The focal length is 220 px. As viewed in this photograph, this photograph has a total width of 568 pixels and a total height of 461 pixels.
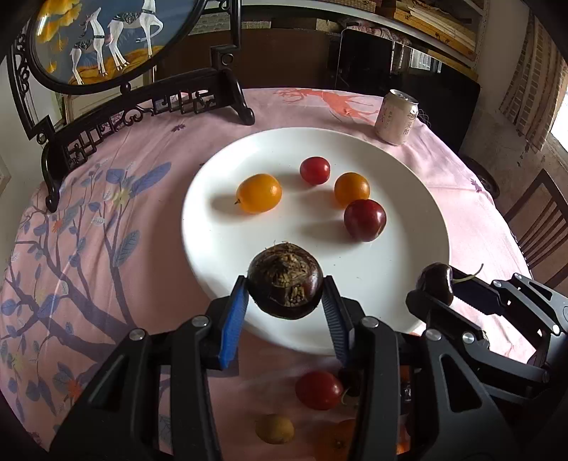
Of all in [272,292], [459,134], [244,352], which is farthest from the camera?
[459,134]

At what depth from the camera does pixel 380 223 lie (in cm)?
17.6

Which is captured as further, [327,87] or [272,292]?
[327,87]

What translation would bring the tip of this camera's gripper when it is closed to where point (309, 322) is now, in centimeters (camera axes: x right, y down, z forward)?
(1.9, 3.6, 1.6)

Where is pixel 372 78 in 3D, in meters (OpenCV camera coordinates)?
(1.028, -1.699, 1.959)

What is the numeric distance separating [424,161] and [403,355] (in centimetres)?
34.9

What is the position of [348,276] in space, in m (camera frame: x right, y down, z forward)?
(0.054, 0.043, 0.176)

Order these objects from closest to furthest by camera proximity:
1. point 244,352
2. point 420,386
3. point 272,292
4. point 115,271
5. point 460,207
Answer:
1. point 420,386
2. point 272,292
3. point 244,352
4. point 115,271
5. point 460,207

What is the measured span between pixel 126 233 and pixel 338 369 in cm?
23.4

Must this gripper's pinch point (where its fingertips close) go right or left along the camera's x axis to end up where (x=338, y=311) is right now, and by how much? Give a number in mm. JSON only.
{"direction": "right", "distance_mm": 23}

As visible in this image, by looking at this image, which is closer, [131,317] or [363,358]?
[363,358]

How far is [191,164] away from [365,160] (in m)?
0.221

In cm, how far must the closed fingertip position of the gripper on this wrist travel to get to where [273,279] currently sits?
2.8

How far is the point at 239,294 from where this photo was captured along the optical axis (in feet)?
0.333

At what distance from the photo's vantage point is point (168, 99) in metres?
0.284

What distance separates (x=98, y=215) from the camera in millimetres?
196

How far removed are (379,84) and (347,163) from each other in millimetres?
2428

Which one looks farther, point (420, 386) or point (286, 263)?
point (286, 263)

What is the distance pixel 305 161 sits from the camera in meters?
0.220

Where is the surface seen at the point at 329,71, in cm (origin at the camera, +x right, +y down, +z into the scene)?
(21.3, -72.0, 82.3)

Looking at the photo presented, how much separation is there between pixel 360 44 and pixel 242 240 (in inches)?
117.25

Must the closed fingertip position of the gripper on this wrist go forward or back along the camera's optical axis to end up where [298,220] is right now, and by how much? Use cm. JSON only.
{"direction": "forward", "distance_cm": 7.7}

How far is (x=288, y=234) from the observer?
0.645ft

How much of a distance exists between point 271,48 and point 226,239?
3.179 feet

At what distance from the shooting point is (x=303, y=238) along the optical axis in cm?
19.6

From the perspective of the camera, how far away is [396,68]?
1.710 m

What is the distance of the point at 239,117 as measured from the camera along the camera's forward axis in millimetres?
342
